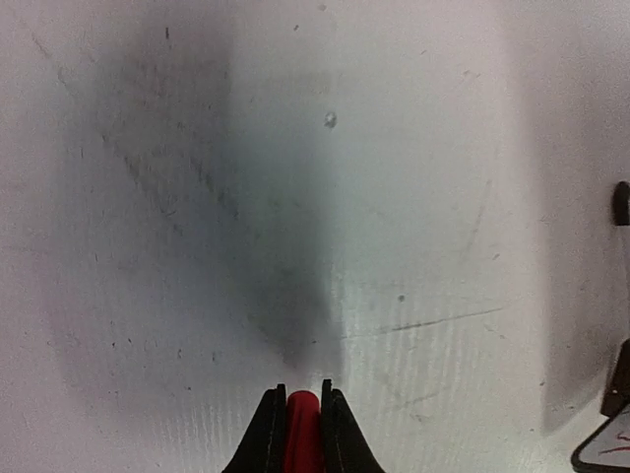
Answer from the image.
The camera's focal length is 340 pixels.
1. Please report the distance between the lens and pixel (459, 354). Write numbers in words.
Five inches.
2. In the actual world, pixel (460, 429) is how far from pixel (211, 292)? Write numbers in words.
Five inches.
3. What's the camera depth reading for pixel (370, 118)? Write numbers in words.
Four inches.
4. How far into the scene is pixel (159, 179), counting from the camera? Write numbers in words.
Four inches.
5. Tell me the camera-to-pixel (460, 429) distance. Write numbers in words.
Five inches.
